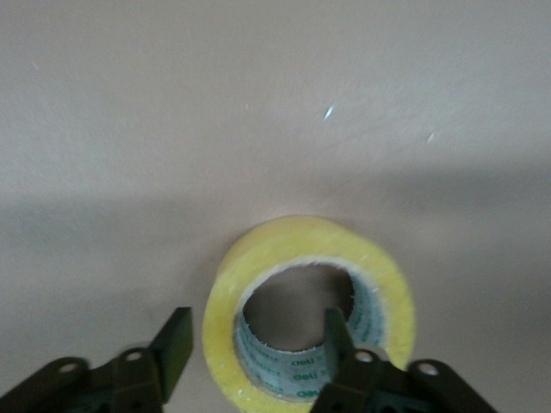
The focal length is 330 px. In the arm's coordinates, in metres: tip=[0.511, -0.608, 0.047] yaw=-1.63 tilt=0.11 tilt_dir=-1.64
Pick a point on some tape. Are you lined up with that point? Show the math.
Tape: pixel (263, 379)
Spot straight below the gripper: (253, 301)
Error right in the picture ≈ 0.003 m
Error up in the picture ≈ -0.029 m
Picture right, in the arm's axes = (cos(yaw), sin(yaw)) = (cos(-1.63), sin(-1.63)) = (-0.059, -0.998)
Picture up, in the arm's axes = (-sin(yaw), cos(yaw)) = (0.998, -0.059)
Move = error right · picture right + error up · picture up = 0.003 · (-0.059, -0.998) + (-0.029) · (0.998, -0.059) = (-0.029, -0.001) m
Target = tip + move = (0.511, -0.608) + (-0.029, -0.001) = (0.482, -0.609) m
Distance to move = √((-0.029)² + (-0.001)²) = 0.029 m
Lined up (within 0.02 m)? 0.029 ≥ 0.02, so no
